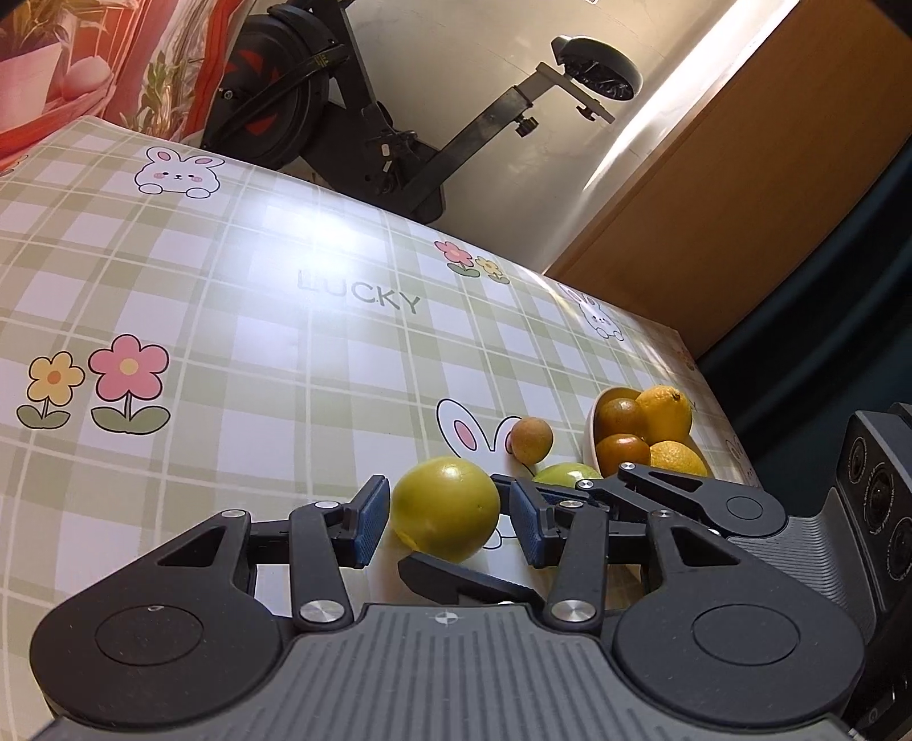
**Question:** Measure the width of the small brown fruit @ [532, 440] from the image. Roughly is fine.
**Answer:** 0.03 meters

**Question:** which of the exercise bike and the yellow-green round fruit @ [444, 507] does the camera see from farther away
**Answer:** the exercise bike

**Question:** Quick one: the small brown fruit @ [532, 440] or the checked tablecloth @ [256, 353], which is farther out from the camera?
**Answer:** the small brown fruit

